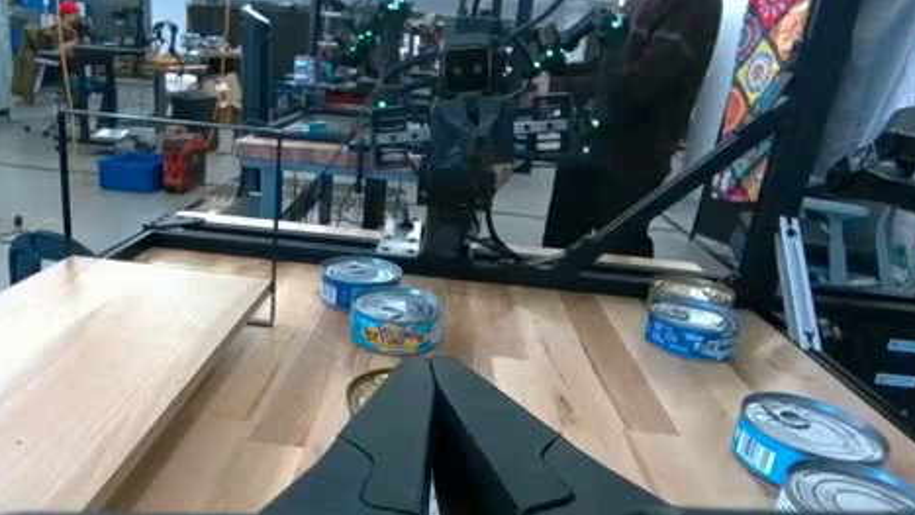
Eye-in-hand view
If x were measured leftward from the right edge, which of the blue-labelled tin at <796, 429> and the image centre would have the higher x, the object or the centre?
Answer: the centre
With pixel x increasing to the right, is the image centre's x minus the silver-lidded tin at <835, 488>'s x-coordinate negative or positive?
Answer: negative
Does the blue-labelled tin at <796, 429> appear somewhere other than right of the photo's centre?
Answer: no
